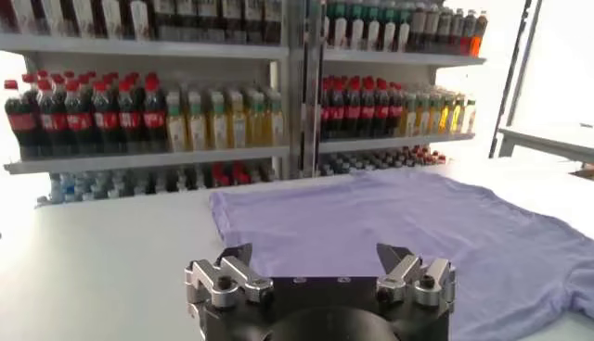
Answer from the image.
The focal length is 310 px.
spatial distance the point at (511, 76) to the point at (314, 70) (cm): 96.6
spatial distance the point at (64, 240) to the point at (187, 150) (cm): 66.8
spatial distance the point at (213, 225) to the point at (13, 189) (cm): 123.4
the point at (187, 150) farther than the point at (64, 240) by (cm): 64.1
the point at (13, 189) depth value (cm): 121.2
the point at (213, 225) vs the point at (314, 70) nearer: point at (213, 225)
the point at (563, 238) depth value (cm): 48.8
